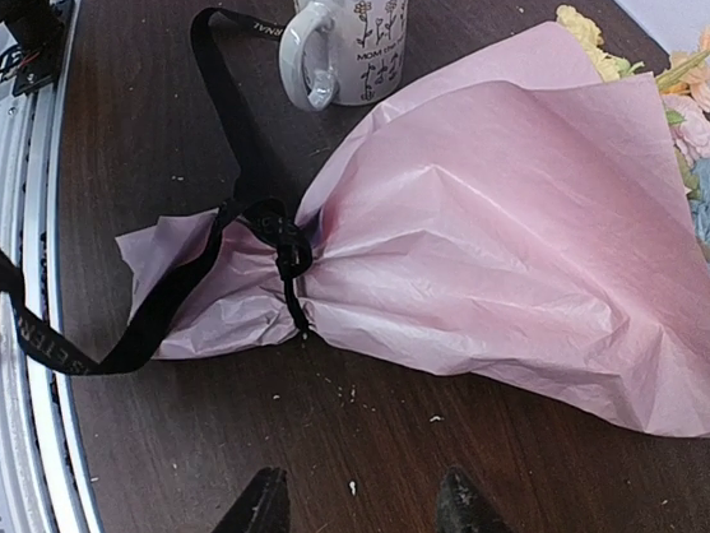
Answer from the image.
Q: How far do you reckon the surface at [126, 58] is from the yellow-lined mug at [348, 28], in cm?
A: ~28.8 centimeters
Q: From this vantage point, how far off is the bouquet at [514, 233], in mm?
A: ~225 millimeters
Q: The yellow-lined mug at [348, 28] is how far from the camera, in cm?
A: ~27.0 centimeters
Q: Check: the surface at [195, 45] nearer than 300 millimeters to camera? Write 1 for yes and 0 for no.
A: 0
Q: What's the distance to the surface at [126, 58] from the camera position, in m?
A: ~0.396 meters
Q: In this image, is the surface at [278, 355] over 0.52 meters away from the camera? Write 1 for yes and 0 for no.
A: 0
